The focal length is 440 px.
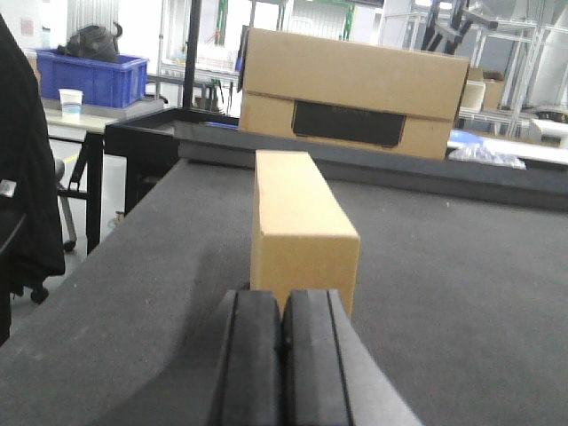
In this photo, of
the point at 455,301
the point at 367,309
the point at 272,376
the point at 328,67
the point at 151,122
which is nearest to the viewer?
the point at 272,376

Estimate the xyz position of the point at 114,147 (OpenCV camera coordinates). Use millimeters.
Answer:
(-497, -143, 1360)

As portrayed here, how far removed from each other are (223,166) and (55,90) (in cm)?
91.0

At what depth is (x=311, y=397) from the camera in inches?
3.01

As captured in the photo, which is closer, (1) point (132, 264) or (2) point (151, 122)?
(1) point (132, 264)

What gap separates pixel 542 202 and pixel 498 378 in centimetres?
72.6

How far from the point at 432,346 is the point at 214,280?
0.749 feet

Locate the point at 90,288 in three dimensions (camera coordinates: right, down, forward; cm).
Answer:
(-18.1, 9.3, 43.5)

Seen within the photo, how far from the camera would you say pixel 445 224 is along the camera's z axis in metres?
0.778

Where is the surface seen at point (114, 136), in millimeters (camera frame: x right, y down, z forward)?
(-492, -177, 1348)

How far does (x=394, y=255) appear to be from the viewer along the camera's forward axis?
61.6 cm

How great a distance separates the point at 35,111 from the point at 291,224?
896 mm

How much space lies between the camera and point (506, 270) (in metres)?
0.623

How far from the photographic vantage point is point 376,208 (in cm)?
81.5

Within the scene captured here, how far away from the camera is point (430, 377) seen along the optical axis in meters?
0.372

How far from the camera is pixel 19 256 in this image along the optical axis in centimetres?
92.9

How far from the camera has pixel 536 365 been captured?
0.409 m

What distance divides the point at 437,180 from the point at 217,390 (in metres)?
0.965

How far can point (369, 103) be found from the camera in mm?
941

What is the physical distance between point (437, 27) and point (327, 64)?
41.95 inches

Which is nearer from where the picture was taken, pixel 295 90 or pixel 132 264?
pixel 132 264

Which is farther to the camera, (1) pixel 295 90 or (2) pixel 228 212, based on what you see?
(1) pixel 295 90

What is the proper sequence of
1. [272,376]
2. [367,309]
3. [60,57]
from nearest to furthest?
[272,376] < [367,309] < [60,57]
